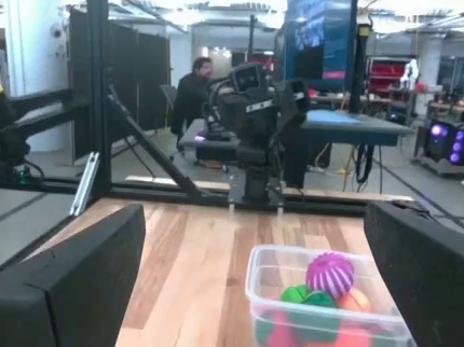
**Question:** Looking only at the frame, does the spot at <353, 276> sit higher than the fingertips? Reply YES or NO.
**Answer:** NO

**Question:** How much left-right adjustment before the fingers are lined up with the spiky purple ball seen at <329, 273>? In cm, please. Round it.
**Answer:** Right by 11 cm

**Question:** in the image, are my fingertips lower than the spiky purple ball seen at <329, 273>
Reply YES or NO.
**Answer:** NO

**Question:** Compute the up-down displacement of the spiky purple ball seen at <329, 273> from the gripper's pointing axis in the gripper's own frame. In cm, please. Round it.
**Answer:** Down by 20 cm

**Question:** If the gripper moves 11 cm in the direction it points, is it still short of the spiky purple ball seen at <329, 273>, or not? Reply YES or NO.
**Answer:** YES

